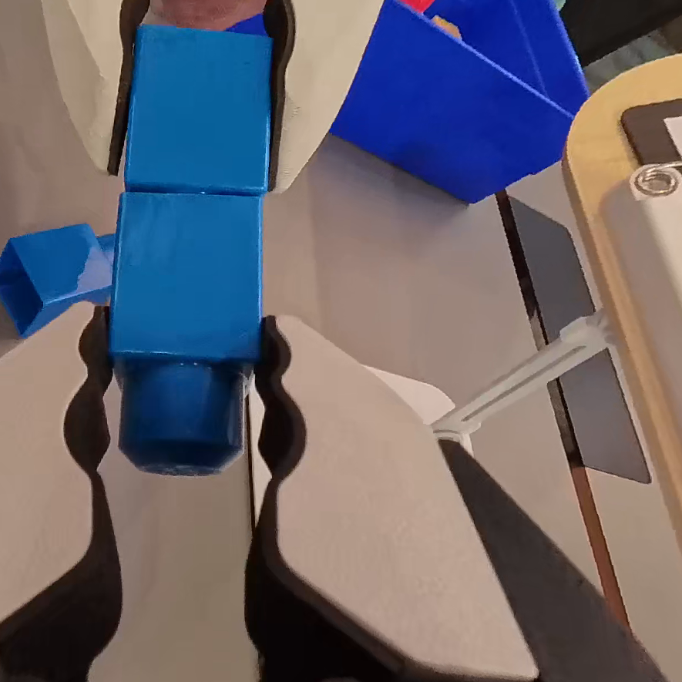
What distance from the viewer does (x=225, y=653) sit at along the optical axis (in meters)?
0.246

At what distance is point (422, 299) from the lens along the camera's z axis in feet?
1.504

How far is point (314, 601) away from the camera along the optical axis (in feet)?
0.231

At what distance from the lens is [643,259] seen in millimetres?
228

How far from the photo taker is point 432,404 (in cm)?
40.7

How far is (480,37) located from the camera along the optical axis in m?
0.617
